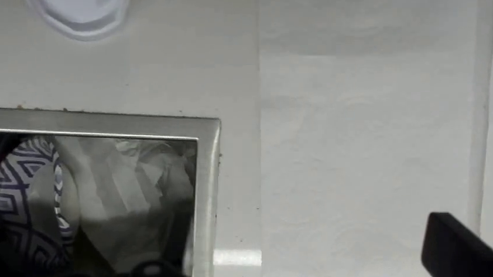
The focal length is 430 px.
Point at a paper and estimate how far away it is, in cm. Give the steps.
Location: (367, 36)
Edges: (262, 139), (470, 139)
Apparent size = 470 - 262 = 208 px
Actual size ≈ 17.5 cm
Depth = focal length · actual size / apparent size = 430 · 17.5 / 208 = 36.2 cm
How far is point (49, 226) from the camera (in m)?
0.565
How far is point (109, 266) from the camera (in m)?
0.541
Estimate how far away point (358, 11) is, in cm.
34.1
